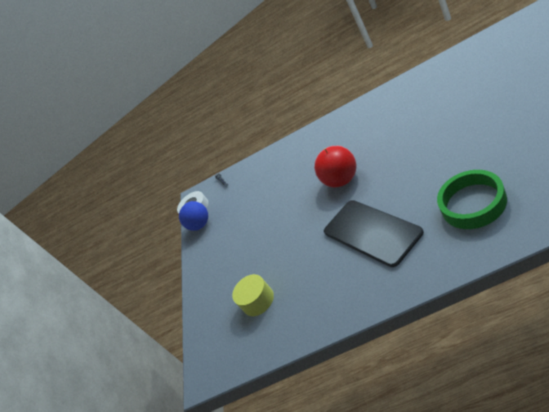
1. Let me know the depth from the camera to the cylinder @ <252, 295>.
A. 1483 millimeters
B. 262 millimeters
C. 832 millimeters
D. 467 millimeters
C.
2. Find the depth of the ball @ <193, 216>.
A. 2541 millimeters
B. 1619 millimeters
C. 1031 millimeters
C.
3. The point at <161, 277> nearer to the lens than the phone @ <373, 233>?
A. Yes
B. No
B.
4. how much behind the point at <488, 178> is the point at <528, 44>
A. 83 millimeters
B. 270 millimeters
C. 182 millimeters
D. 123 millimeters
C.
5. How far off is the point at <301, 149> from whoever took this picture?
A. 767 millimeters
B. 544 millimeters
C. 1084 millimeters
C.
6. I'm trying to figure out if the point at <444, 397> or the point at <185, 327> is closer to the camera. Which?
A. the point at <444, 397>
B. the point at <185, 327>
B.
